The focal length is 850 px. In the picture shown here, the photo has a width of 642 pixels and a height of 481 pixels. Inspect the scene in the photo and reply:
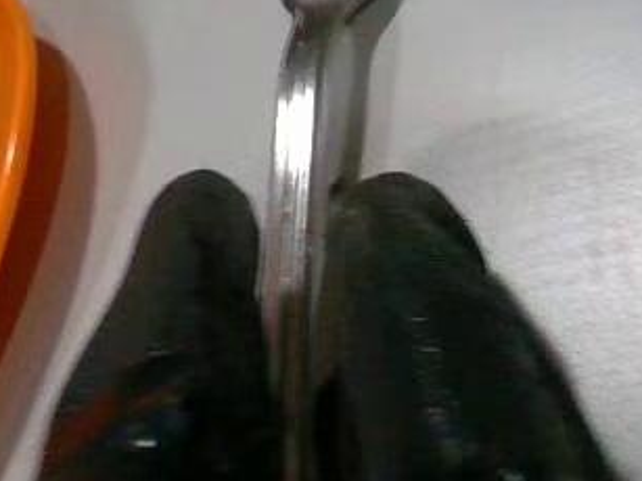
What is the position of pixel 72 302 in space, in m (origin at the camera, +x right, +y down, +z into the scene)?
(-0.048, 0.012, 0.161)

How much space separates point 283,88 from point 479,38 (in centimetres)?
3.1

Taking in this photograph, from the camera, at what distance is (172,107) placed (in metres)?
0.166

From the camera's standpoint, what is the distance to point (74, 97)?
0.622 feet

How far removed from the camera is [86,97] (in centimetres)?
18.7

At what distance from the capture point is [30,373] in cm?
15.9

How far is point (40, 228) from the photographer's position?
0.176m

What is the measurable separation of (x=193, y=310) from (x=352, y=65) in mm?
72

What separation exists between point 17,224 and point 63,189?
0.014 meters

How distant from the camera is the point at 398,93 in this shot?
5.18 inches

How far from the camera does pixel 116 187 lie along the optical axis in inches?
6.56

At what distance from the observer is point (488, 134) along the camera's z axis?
12.1 centimetres

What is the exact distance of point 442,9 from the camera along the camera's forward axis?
135 millimetres

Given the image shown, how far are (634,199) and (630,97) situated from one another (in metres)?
0.015

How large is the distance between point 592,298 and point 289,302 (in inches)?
1.42

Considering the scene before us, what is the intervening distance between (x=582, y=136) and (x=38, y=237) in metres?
0.113

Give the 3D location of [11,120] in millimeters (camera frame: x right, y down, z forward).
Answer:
(-64, -25, 169)

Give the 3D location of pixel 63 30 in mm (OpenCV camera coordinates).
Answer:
(-65, -53, 207)
